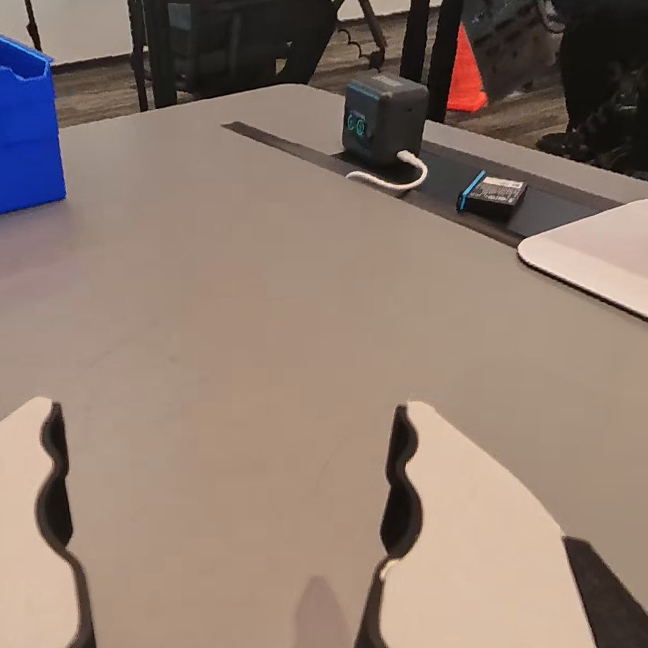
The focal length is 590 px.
Operator: camera to the grey table located at [215, 273] distance pls
Measure in inches.
Robot: 15.9
Operator: Check whether the distance from the camera to the black battery located at [493, 195] is below 50 inches. (yes/no)
Robot: yes
Operator: How far does the camera sit from point [497, 148]? Measure in inches.
Robot: 24.8
Operator: Estimate how far from the lens point [226, 254] is. Measure in inches.
Robot: 16.9
